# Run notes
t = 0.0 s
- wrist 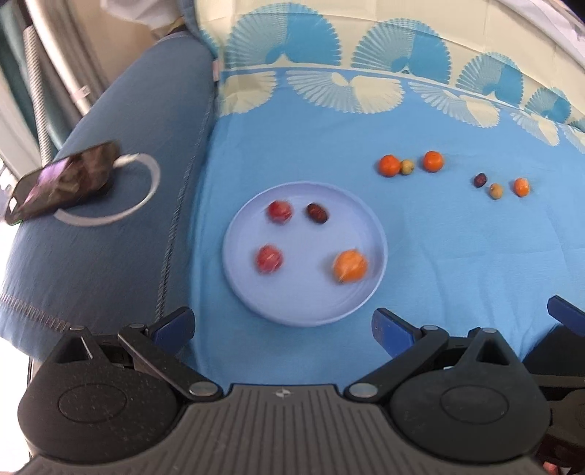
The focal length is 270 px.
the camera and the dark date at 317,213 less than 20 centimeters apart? No.
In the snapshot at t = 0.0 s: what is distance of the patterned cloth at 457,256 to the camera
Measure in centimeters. 33.8
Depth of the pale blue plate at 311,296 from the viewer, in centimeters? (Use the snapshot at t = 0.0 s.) 32.0
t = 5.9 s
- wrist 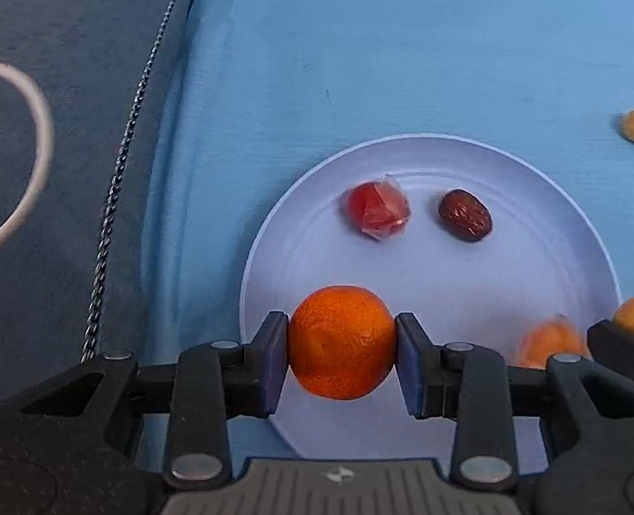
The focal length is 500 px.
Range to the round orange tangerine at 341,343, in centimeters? 13.5
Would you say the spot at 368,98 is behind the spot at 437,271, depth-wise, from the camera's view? Yes.
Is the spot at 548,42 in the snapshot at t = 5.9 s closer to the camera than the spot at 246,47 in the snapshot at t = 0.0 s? Yes.
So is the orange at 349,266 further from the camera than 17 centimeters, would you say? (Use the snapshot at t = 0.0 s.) Yes.
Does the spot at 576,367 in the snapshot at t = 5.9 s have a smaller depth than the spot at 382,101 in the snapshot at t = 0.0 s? Yes.
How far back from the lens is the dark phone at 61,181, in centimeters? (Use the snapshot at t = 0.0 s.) 21.2
